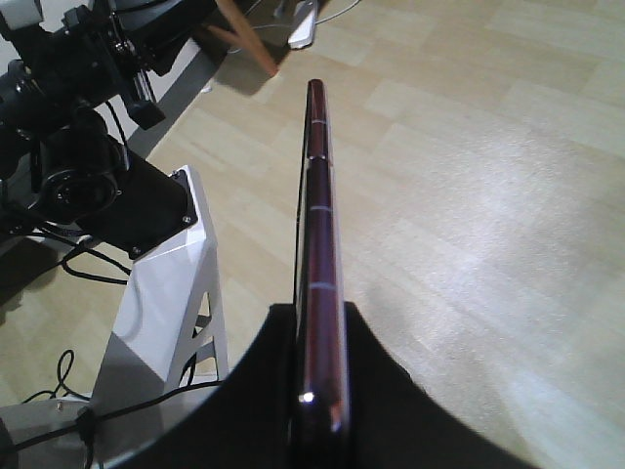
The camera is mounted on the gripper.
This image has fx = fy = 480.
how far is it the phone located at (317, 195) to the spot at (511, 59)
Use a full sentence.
The distance separating the phone located at (317, 195) and the spot at (511, 59) is roughly 1.42m.
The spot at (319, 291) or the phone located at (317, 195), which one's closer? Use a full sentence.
Between the phone located at (317, 195) and the spot at (319, 291), the one closer to the camera is the spot at (319, 291).
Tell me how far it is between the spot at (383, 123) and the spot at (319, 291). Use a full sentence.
The spot at (383, 123) and the spot at (319, 291) sit about 1.39m from each other.
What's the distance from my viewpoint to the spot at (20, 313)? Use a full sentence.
The camera's distance to the spot at (20, 313) comes out to 1.68m.
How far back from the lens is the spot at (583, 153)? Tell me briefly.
The spot at (583, 153) appears at a camera distance of 1.19m.
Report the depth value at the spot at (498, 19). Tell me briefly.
The depth at the spot at (498, 19) is 1.45m.
